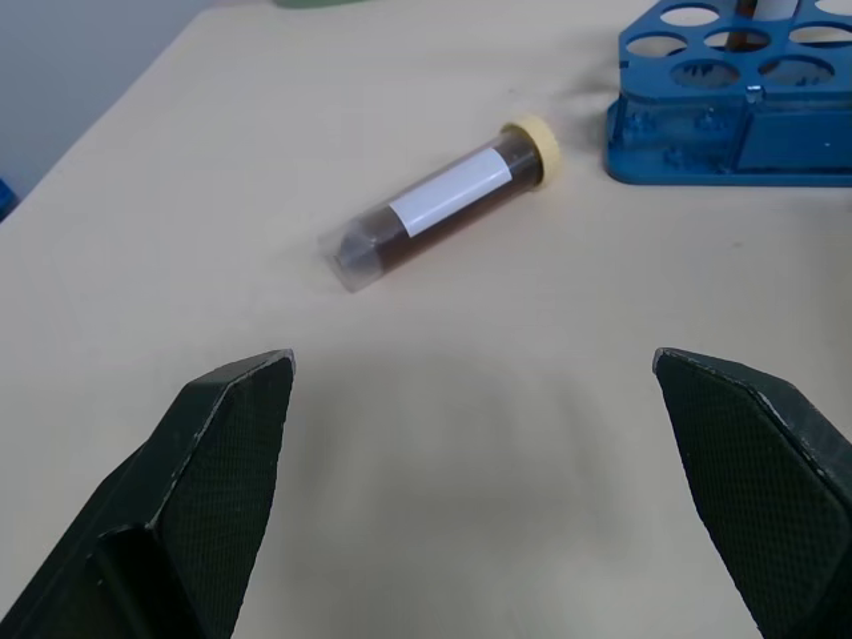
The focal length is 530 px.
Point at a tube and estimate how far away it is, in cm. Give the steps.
Position in the image: (519, 160)
Edge pixels: (335, 270), (553, 137)
Span in the image = √((553 - 335)² + (270 - 137)²) = 255 px
Real span ≈ 11.7 cm
Distance = focal length · real span / span in the image = 530 · 11.7 / 255 = 24.3 cm
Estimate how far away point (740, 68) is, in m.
0.230
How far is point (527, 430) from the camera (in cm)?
17.3
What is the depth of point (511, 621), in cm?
13.1
